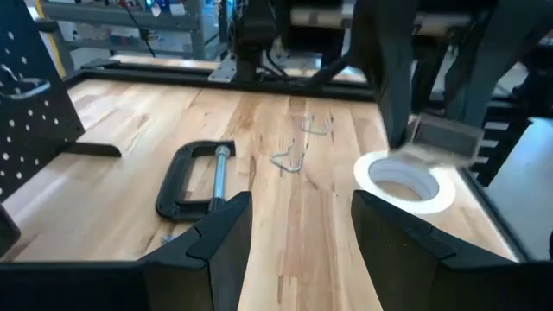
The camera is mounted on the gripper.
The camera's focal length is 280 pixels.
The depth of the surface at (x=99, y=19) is 205.8cm.
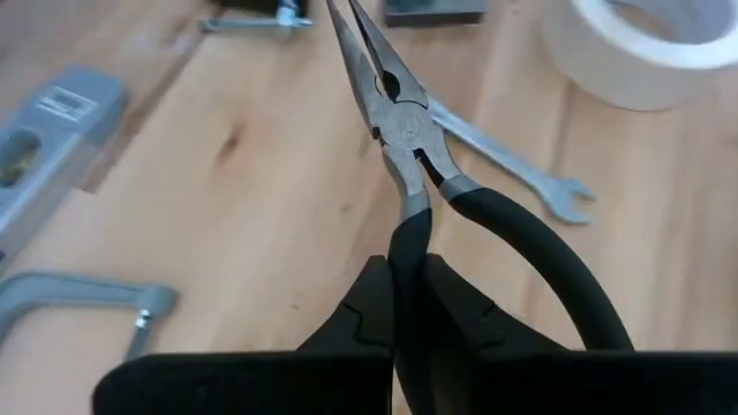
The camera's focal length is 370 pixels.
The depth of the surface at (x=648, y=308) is 18.6cm.
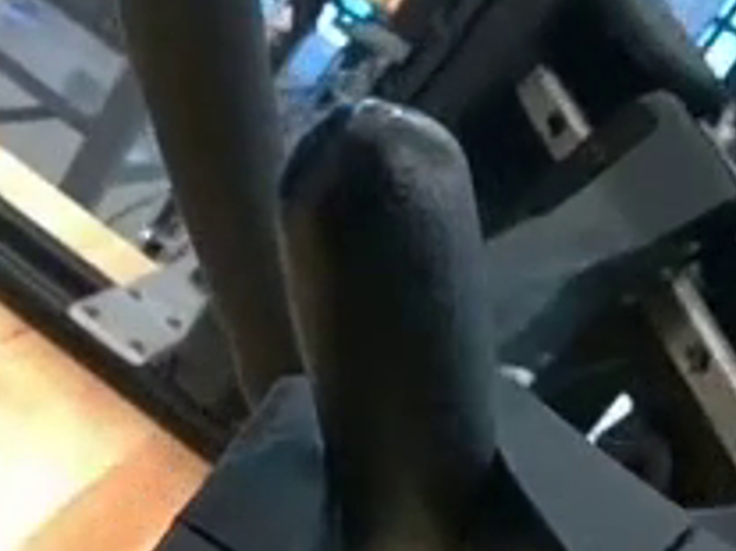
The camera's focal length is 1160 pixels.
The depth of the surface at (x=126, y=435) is 59.4cm.
